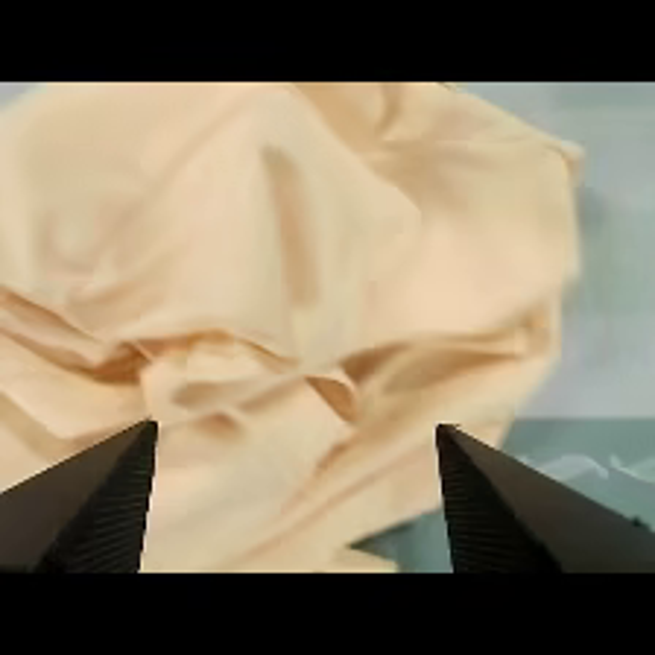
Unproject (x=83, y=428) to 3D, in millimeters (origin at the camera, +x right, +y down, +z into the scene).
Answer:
(-83, 34, 263)

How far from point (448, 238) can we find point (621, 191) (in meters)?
0.070

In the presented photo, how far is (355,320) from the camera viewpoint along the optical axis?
27.8cm

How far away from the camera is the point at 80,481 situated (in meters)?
0.095

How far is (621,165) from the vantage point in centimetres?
27.9

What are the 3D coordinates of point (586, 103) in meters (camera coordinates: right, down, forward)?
(0.112, -0.094, 0.281)

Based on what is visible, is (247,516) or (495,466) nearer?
(495,466)

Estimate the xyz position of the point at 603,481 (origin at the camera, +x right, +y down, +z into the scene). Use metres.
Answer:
(0.119, 0.057, 0.280)

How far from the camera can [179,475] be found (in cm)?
26.5

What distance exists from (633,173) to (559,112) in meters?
0.038

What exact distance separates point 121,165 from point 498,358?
0.168m

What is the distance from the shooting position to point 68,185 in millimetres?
281

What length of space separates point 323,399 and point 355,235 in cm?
6.6

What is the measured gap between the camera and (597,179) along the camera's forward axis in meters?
0.281

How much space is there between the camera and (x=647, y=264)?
27.8 centimetres

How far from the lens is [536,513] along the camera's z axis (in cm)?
8.7

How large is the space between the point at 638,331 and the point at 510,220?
0.067m

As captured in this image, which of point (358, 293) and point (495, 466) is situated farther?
point (358, 293)

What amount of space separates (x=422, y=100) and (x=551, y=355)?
0.373ft

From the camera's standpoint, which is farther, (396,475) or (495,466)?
(396,475)

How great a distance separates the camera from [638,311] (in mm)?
279
